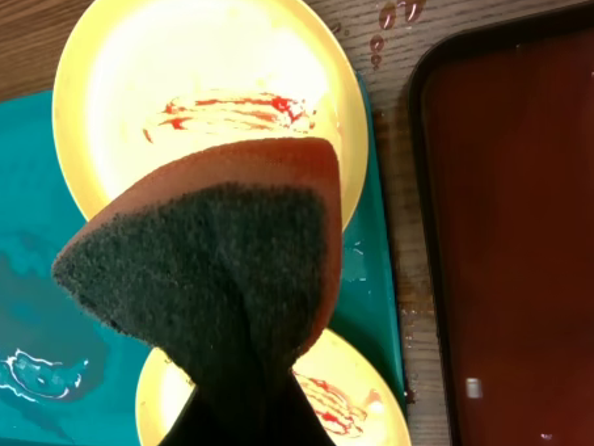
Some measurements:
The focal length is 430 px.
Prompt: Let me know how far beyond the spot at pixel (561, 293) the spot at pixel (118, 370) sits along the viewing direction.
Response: Roughly 2.9 in

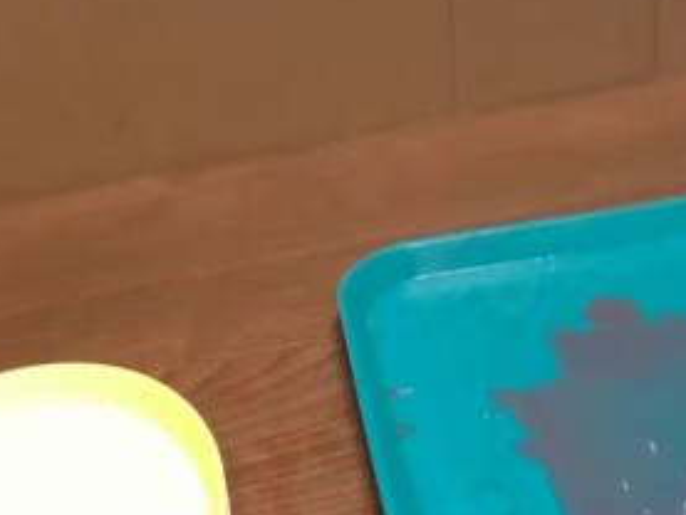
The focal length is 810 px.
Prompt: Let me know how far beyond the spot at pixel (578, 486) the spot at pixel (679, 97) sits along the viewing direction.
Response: Roughly 11.4 in

